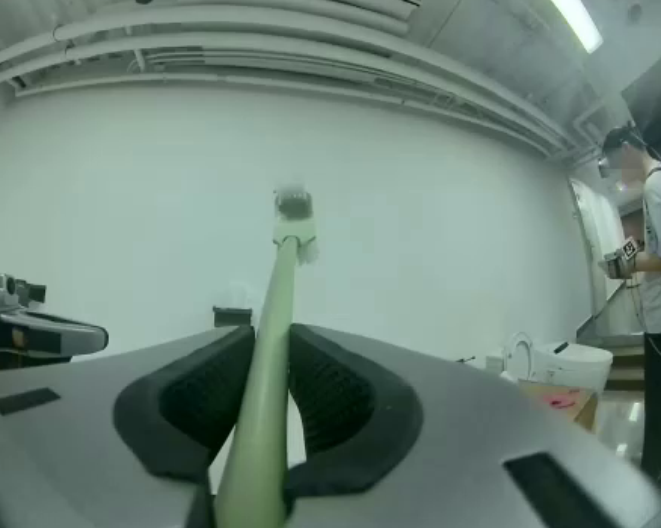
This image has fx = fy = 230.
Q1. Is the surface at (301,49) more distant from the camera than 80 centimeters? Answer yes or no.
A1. yes

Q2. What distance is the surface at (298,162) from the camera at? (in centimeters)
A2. approximately 124.8 centimeters

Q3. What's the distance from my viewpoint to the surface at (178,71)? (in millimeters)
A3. approximately 917 millimeters

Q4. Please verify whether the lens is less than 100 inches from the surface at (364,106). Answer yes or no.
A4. yes

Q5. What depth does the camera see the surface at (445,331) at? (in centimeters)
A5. approximately 152.6 centimeters

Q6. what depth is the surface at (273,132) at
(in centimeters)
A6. approximately 120.8 centimeters

